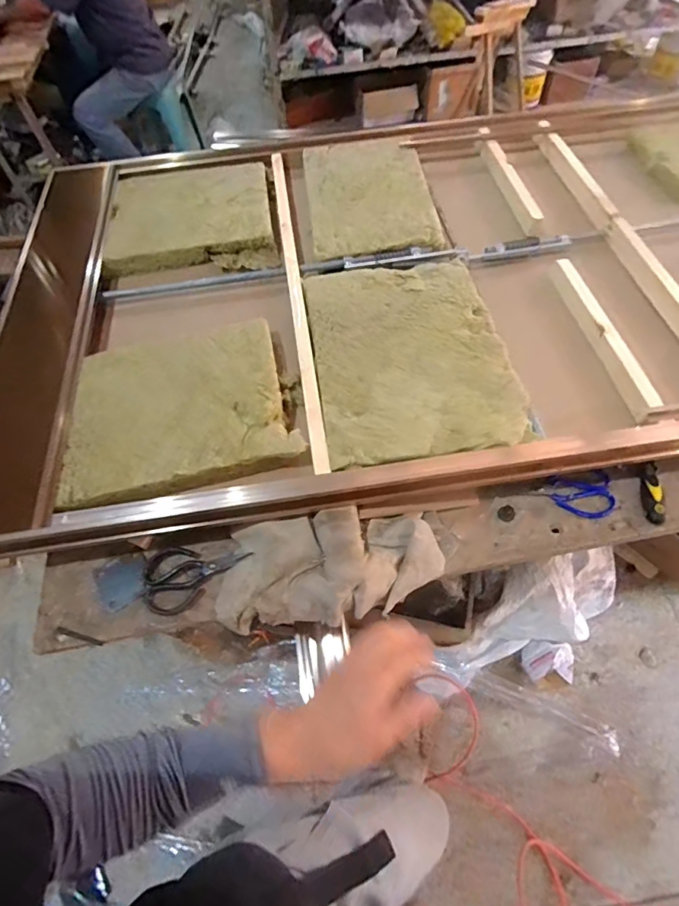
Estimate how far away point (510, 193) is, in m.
1.066
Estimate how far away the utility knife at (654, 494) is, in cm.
75.5
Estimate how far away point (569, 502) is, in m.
0.757
